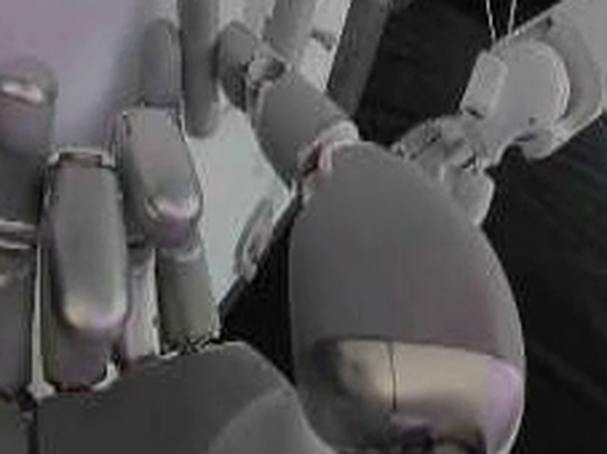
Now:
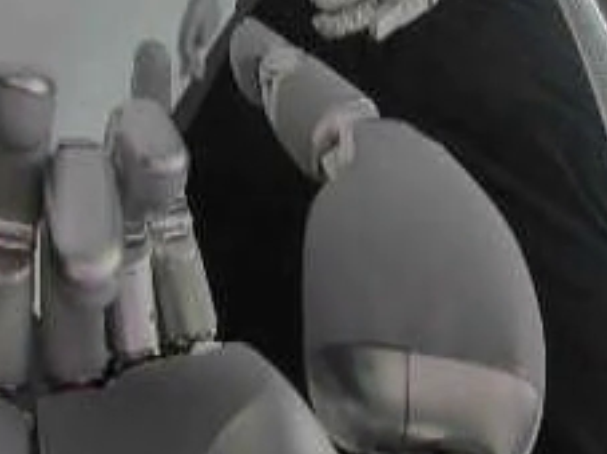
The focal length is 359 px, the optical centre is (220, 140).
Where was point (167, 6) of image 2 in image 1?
[227, 233]
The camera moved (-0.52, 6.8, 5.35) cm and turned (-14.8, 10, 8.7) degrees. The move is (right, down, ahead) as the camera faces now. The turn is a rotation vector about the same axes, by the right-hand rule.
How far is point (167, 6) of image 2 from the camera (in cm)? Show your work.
Same point in image 1: (227, 233)
Lens distortion: too large to triangulate
Depth by eye ≈ 26.1 cm
